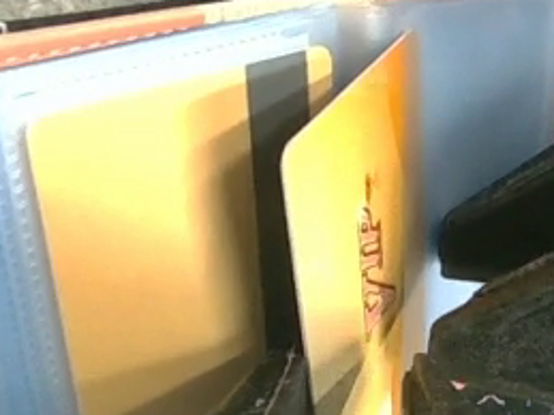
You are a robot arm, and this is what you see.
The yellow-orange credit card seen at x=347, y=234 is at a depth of 6 in.
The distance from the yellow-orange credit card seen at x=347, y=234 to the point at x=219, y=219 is 1 in.
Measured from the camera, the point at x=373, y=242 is 6 in away.
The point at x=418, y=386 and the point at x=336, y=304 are 1 in apart.
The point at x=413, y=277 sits 7 in from the camera.
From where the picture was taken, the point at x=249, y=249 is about 6 in away.
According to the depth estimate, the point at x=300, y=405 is 5 in from the camera.
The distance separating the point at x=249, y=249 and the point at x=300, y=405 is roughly 1 in.
